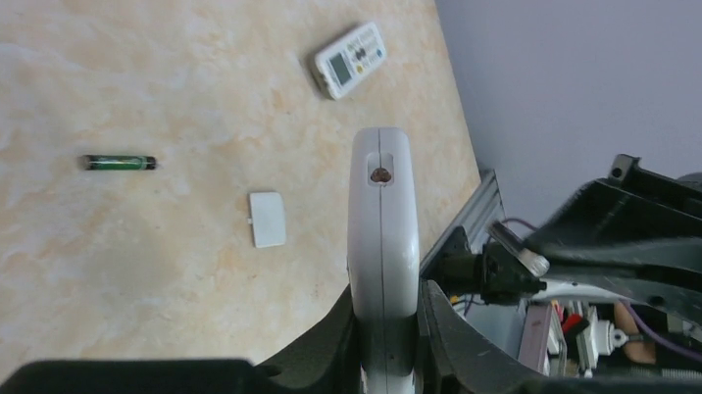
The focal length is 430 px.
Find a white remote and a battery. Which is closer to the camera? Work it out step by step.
White remote: at (351, 58), depth ≈ 46.8 cm
Battery: at (97, 162), depth ≈ 26.9 cm
Comparison: 26.9 < 46.8
Answer: battery
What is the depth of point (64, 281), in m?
0.257
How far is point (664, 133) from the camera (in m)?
0.696
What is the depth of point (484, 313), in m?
0.791
